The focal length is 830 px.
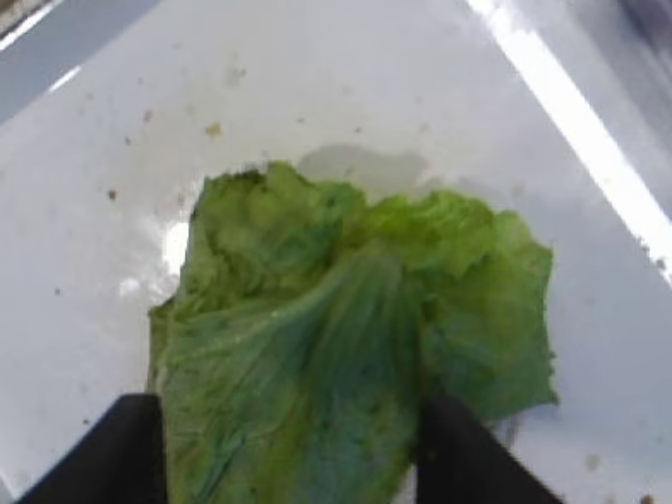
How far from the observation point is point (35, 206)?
0.242 metres

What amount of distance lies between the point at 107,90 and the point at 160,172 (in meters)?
0.028

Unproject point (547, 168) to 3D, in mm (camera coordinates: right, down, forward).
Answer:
(56, -22, 225)

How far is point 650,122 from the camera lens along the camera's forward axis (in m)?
0.220

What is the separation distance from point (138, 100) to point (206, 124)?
0.069 feet

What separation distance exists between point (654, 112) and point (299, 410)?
12.5 cm

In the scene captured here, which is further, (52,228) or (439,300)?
(52,228)

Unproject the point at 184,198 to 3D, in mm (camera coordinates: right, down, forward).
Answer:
(-43, -15, 237)

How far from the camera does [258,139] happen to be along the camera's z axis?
0.762 ft

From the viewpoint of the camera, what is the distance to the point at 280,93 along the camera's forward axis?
0.230 meters

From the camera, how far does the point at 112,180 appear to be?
23.8 centimetres

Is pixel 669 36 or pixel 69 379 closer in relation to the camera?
pixel 669 36

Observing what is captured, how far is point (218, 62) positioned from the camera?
9.07 inches

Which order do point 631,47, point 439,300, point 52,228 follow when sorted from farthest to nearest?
point 52,228
point 631,47
point 439,300

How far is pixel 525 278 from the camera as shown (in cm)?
20.1

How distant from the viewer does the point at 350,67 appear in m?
0.227

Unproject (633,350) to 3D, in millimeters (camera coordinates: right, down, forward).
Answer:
(79, 26, 229)

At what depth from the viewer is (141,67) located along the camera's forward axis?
0.764 ft

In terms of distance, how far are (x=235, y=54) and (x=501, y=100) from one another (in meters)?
0.073

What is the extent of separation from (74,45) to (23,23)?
1.5 cm

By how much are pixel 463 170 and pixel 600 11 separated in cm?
5.3

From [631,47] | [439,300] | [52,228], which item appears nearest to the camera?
[439,300]
